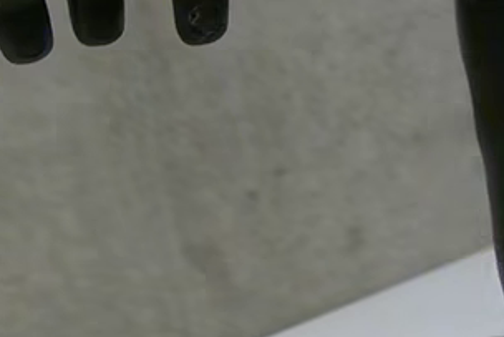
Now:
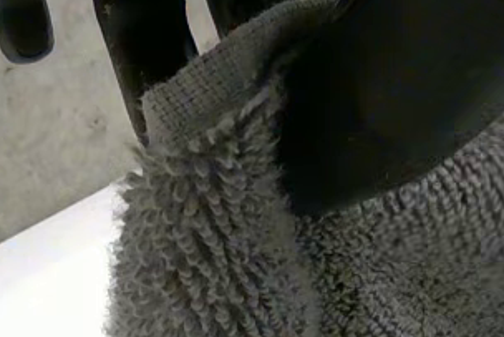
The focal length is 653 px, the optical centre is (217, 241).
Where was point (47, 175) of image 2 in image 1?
[297, 282]
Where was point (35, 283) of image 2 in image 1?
out of view
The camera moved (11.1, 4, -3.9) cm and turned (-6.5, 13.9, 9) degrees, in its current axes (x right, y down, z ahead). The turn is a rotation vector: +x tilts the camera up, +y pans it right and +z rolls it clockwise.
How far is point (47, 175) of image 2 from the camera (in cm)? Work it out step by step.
Same point in image 1: (297, 282)
Lens distortion: small
With the camera's turn undone = (297, 282) rotated by (6.5, -13.9, -9) degrees = (138, 207)
Parallax in x = 138 - 47 = 91 px
Pixels from centre = 138 - 217 = -79 px
Depth = (focal length * move right - pixels from centre * move ahead) / parallax = (653 * 11.1 - (-79) * (-3.9)) / 91 = (7248.3 - 308.1) / 91 = 6940.2 / 91 = 76.3 cm
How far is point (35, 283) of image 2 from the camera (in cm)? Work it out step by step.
Same point in image 1: out of view, so can't triangulate
Estimated depth: about 61.4 cm
